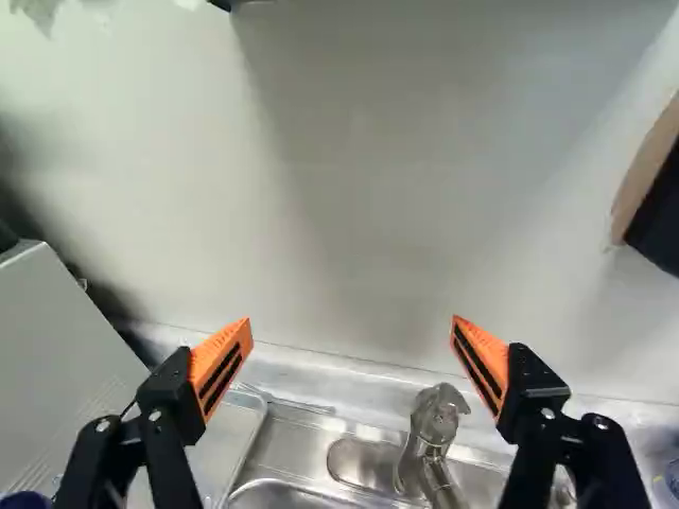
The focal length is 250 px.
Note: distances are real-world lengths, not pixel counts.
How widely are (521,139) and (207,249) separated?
0.372m

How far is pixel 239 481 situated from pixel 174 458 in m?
0.382

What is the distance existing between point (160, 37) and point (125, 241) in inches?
11.19

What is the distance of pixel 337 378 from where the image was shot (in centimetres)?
41.3

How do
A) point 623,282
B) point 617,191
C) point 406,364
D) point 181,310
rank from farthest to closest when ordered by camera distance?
1. point 181,310
2. point 406,364
3. point 623,282
4. point 617,191

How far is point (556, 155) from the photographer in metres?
0.204

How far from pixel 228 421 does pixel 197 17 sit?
0.528 metres

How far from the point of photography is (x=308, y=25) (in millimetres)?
189

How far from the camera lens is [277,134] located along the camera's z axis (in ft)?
0.787

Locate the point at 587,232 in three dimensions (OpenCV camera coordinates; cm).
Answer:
(22.2, -3.1, 23.3)

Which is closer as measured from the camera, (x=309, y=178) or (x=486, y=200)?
(x=486, y=200)

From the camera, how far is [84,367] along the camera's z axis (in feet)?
1.168

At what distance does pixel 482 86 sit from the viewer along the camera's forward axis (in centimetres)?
18.9

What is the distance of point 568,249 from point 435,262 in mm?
124

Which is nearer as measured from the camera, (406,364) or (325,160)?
(325,160)

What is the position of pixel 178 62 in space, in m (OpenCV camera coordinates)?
(-0.152, -0.182, 0.221)

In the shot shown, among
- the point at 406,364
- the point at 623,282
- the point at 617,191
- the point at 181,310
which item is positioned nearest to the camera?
the point at 617,191

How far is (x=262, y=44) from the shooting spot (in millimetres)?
202

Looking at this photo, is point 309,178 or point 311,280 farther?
point 311,280

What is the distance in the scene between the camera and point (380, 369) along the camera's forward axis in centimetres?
40.2

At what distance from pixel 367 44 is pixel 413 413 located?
33.9cm

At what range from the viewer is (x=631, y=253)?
234 mm

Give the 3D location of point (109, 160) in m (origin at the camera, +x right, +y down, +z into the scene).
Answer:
(-0.286, -0.126, 0.298)
